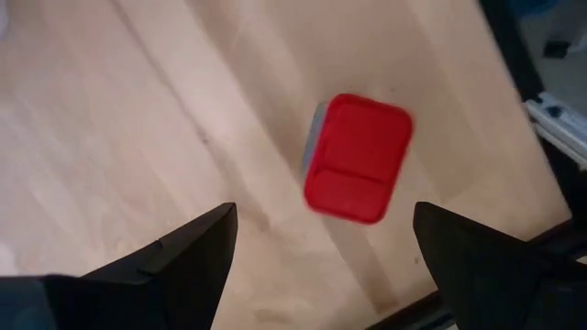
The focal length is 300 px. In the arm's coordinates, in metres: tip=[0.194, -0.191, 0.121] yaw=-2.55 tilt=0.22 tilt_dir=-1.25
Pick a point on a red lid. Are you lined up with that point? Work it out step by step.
Red lid: at (365, 133)
Going straight down, the gripper lands at: (309, 192)
Offset right in the picture ≈ 0.028 m
Offset up in the picture ≈ 0.031 m
Picture right, in the arm's axes = (cos(yaw), sin(yaw)) = (cos(-2.55), sin(-2.55)) = (-0.830, -0.558)
Picture up, in the arm's axes = (-sin(yaw), cos(yaw)) = (0.558, -0.830)
Move = offset right × picture right + offset up × picture up = 0.028 × (-0.830, -0.558) + 0.031 × (0.558, -0.830) = (-0.006, -0.041) m
New position = tip + move = (0.194, -0.191) + (-0.006, -0.041) = (0.188, -0.232) m
Distance to move = √((-0.006)² + (-0.041)²) = 0.041 m
Lined up (within 0.02 m)? 0.041 ≥ 0.02, so no
